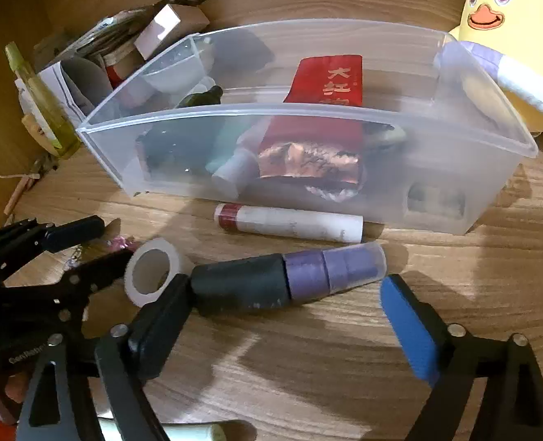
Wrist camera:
Question: Quick one: depth of the point at (97,331)?
Answer: The camera is 13.1 centimeters from the point at (97,331).

Question: How much distance separates the camera from the point at (206,262)?
Answer: 14.5 centimeters.

Question: camera to the point at (146,232) longer than camera to the point at (292,270)? (Y/N)
Answer: Y

Question: Let me know the depth of the point at (306,128).
Answer: Estimated at 9.2 centimeters.

Question: How far does the point at (328,360) lie from the point of view of this shot?
Answer: Depth: 10.2 centimeters.

